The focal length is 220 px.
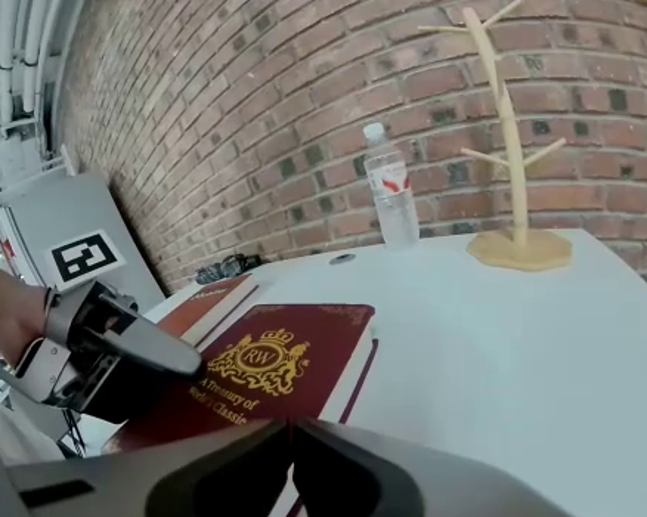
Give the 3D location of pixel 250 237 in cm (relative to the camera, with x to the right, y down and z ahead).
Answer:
(-22.6, -7.2, 68.5)

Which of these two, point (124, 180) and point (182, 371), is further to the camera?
point (124, 180)

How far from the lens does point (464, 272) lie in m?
0.286

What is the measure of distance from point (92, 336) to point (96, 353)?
0.86 inches

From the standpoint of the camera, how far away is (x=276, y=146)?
53.3 cm

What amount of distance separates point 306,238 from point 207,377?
481 millimetres

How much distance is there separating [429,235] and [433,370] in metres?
0.365

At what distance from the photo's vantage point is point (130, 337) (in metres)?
0.124

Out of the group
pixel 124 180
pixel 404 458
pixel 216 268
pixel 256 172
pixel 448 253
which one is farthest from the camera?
pixel 124 180

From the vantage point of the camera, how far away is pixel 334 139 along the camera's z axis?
1.558ft

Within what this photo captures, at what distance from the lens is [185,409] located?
0.388ft

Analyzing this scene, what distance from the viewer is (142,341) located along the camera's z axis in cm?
12.6

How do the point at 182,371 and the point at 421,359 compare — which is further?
the point at 421,359

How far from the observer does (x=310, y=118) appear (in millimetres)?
475

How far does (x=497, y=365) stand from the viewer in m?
0.142

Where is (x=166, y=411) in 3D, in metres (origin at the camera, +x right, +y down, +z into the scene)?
(-0.120, 0.113, 0.118)

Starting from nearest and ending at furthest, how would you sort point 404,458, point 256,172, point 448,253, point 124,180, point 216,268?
point 404,458 → point 448,253 → point 256,172 → point 216,268 → point 124,180

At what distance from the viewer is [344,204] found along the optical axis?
1.723 ft

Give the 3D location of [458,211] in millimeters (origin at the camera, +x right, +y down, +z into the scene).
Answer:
(267, -100, 427)

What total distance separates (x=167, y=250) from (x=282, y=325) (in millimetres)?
1044

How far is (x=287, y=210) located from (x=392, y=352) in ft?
1.579

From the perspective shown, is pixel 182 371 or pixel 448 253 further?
pixel 448 253

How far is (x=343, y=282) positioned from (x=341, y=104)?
1.194ft
